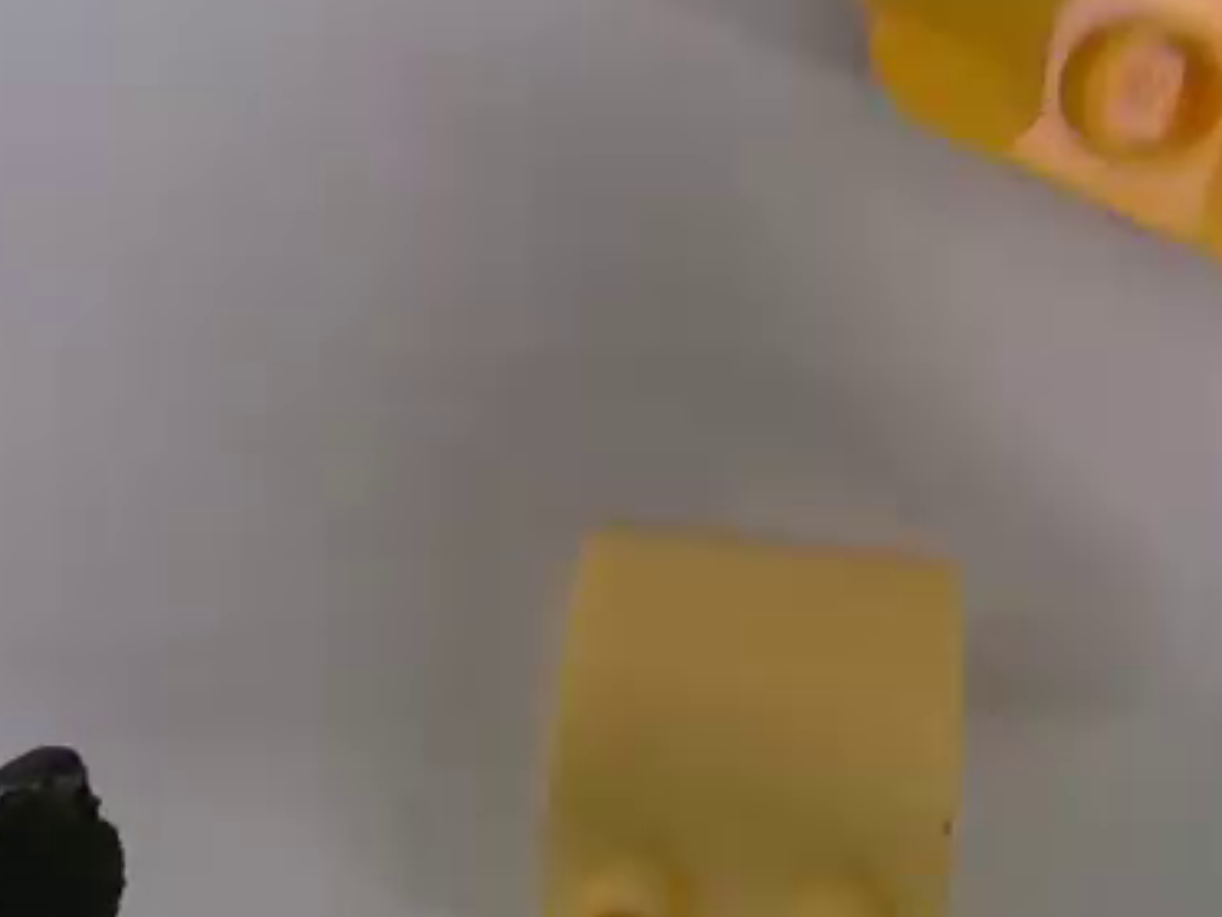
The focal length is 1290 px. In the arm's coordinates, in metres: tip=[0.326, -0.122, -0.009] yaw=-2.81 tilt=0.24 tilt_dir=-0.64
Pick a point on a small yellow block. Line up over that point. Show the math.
Small yellow block: pixel (763, 695)
Going straight down, the gripper lands at: (721, 826)
Error right in the image ~ 0.002 m
Error up in the image ~ 0.010 m
Image right, in the arm's axes = (cos(yaw), sin(yaw)) = (cos(-2.81), sin(-2.81)) = (-0.946, -0.326)
Image up, in the arm's axes = (-sin(yaw), cos(yaw)) = (0.326, -0.946)
Move = error right * image right + error up * image up = 0.002 * (-0.946, -0.326) + 0.010 * (0.326, -0.946) = (0.001, -0.010) m
Goal = tip + move = (0.326, -0.122) + (0.001, -0.010) = (0.327, -0.132) m
Length of the move = sqrt(0.001**2 + (-0.010)**2) = 0.010 m
Lined up to begin with (within 0.02 m)? 0.010 < 0.02, so yes
